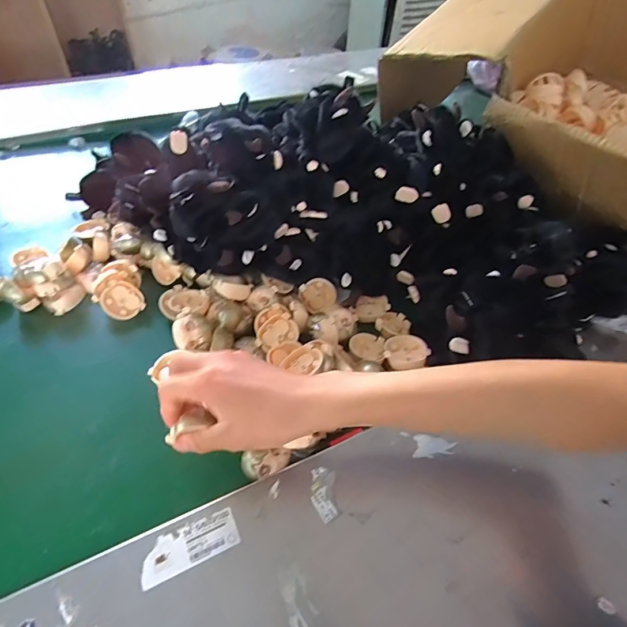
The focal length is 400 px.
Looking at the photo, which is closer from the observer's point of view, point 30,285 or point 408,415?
point 408,415

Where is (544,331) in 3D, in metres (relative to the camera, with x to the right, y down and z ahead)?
(0.258, 0.020, 0.447)

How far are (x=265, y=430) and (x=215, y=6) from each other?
254.0 cm

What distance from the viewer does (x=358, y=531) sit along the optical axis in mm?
346

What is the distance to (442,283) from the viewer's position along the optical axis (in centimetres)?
47.7

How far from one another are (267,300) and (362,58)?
0.909 m

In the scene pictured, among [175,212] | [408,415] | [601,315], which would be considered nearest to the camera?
[408,415]

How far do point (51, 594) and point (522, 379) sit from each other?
1.295ft

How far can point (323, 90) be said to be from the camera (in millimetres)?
536

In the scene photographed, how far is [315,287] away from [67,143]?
0.628 metres

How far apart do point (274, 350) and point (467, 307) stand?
21.7cm

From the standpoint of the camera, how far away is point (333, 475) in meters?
0.374

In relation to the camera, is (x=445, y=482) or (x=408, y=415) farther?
(x=445, y=482)

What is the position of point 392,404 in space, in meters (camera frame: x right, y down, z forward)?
(0.061, 0.070, 0.311)

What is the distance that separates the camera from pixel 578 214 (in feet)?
1.861

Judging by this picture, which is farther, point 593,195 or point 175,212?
point 593,195

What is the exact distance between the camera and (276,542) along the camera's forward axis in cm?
33.5

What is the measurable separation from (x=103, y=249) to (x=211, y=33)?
224.8 cm

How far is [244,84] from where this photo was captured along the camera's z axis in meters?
0.989

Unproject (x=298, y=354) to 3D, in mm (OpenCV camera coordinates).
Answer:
(-16, 45, 437)

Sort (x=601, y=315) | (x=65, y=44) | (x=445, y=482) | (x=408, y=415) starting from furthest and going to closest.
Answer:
(x=65, y=44)
(x=601, y=315)
(x=445, y=482)
(x=408, y=415)

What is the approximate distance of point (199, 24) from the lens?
2.171 meters

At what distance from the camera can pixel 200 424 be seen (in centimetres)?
33.3
